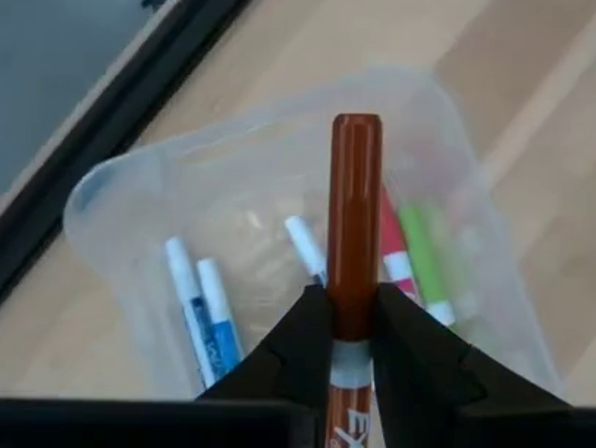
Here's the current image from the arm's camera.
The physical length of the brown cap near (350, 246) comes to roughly 4.5 centimeters.
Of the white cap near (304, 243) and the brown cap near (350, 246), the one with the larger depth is the white cap.
